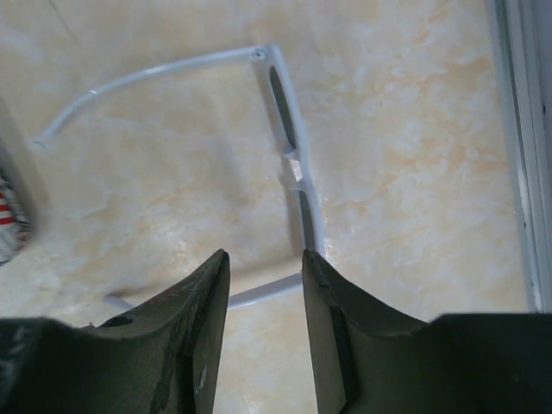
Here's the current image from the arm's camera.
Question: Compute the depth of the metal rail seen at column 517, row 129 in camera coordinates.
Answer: 0.252 m

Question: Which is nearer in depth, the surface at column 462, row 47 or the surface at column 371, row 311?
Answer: the surface at column 371, row 311

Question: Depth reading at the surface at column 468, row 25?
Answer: 0.231 m

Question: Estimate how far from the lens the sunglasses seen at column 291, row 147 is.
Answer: 0.231 m

